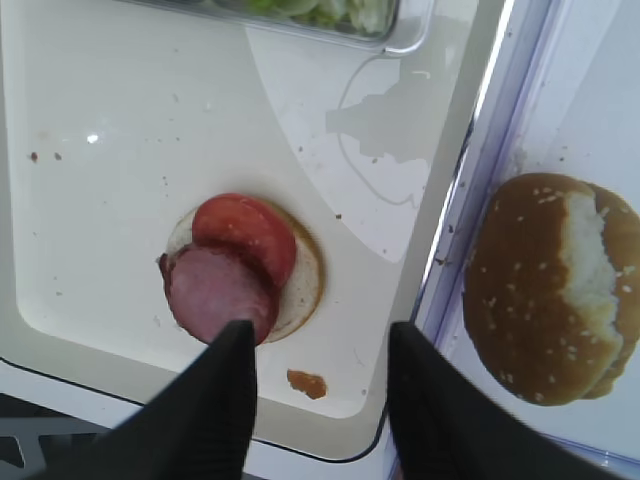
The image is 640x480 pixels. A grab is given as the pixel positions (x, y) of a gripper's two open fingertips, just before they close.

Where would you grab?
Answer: [[146, 223], [242, 327]]

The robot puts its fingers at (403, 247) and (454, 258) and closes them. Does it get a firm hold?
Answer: Yes

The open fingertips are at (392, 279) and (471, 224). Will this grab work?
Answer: No

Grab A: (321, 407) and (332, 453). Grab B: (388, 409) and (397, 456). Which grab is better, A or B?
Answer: A

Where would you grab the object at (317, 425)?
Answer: [[325, 392], [342, 470]]

